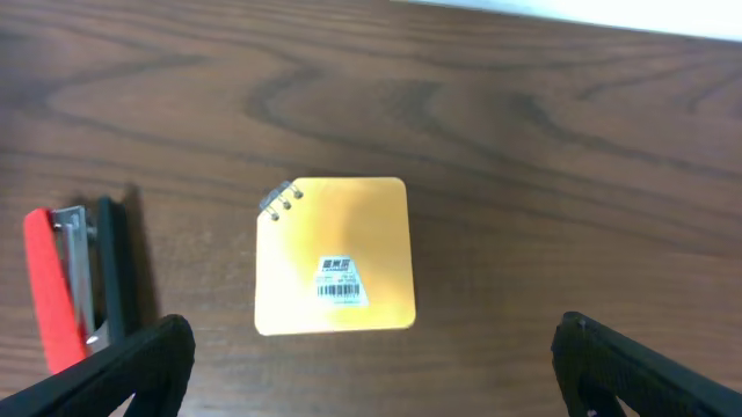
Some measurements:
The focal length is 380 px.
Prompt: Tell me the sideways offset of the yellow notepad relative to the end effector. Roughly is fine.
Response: About 0.02 meters left.

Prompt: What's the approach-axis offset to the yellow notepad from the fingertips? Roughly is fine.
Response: 0.09 meters ahead.

